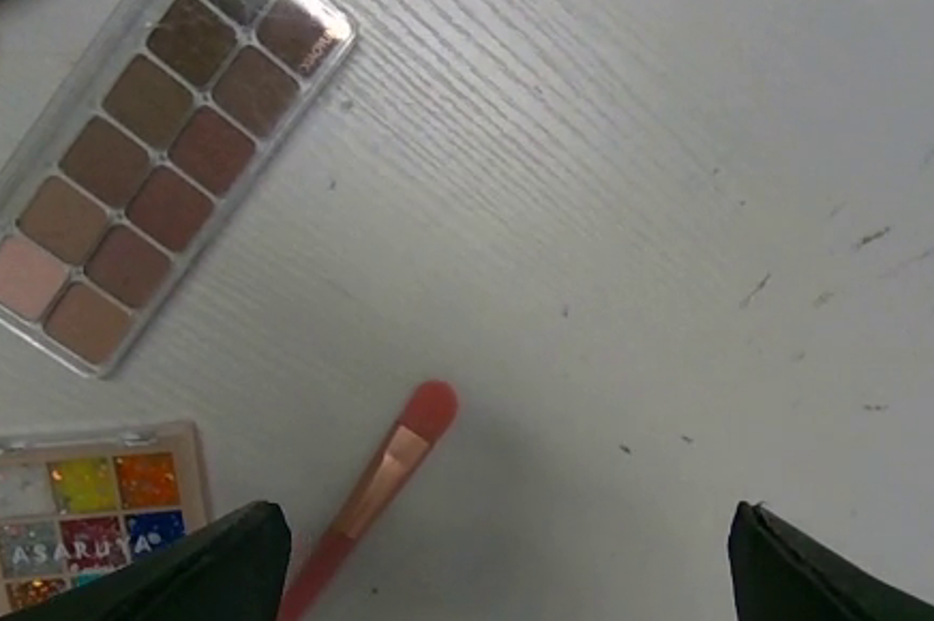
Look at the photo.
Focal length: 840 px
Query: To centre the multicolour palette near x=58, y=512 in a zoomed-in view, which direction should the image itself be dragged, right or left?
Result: Right
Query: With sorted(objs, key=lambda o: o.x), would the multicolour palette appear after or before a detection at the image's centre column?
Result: Before
